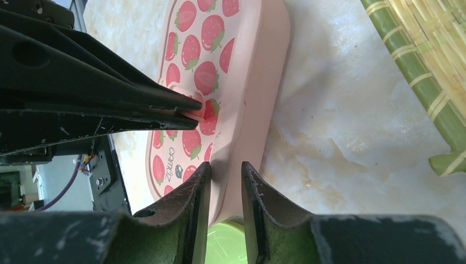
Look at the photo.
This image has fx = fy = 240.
Horizontally speaking, is the strawberry-print lid right of the tool tip? Return a boolean.
Answer: false
Tell the distance of the fingers tips to the pink strawberry-print container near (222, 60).
Answer: 66 millimetres
How much more forward travel do the fingers need to be level with the strawberry-print lid?
Answer: 78 millimetres
